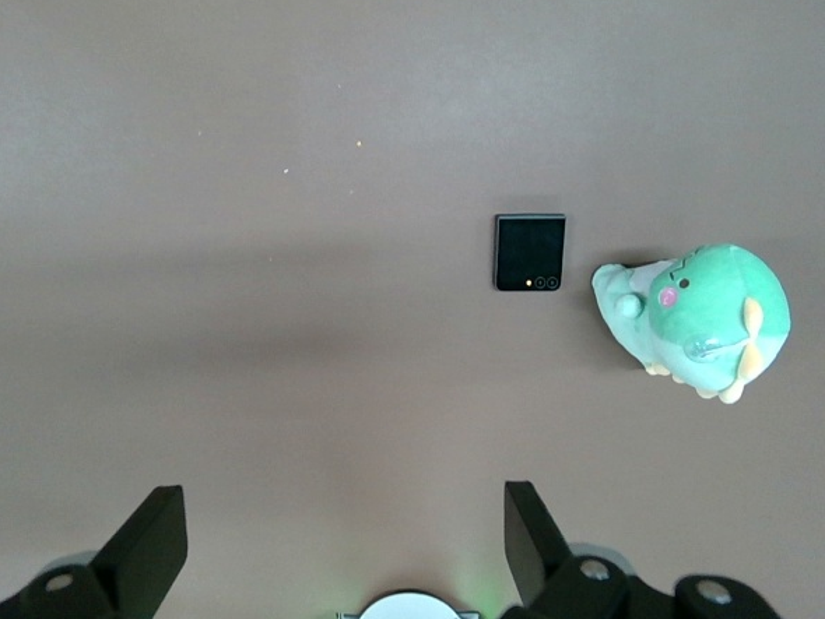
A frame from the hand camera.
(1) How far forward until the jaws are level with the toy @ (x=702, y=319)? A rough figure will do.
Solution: 270 mm
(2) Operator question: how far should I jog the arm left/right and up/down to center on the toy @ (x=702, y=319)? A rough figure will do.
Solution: 273 mm right, 10 mm up
